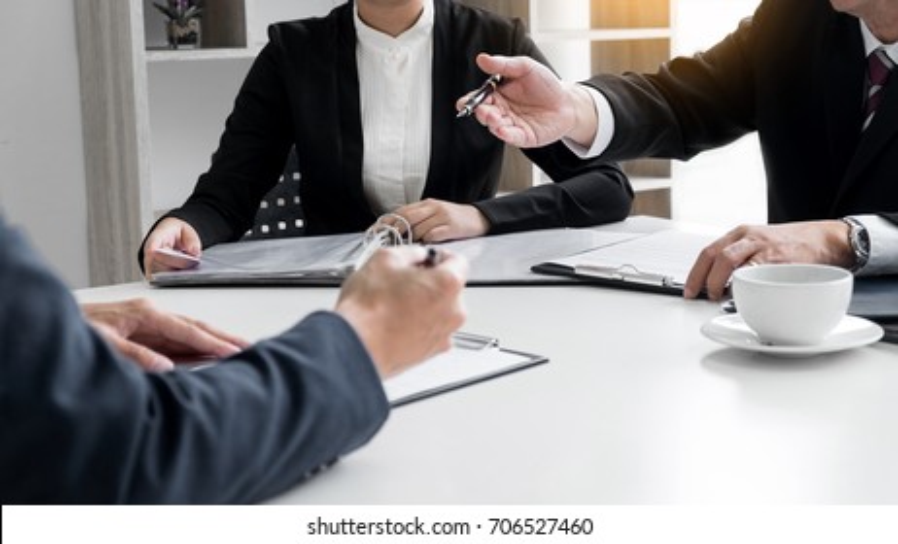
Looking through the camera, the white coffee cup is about 1.75 meters away.
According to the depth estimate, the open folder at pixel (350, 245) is 2.25 meters from the camera.
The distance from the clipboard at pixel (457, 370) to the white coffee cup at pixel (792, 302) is 0.29 meters.
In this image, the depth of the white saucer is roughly 1.75 meters.
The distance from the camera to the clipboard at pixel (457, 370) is 1.74 meters.
